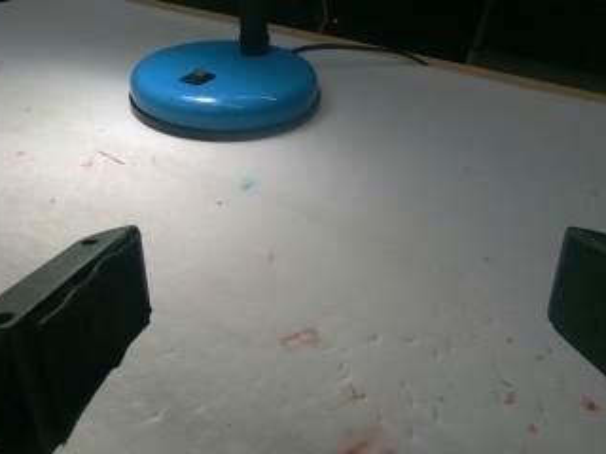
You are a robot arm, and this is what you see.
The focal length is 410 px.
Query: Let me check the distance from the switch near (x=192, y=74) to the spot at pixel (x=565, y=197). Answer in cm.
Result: About 25.3 centimetres apart.
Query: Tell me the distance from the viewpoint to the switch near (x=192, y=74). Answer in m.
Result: Close to 0.286 metres.
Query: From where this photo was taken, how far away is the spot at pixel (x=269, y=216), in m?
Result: About 0.213 metres from the camera.
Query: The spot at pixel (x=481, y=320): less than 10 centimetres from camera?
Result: No.
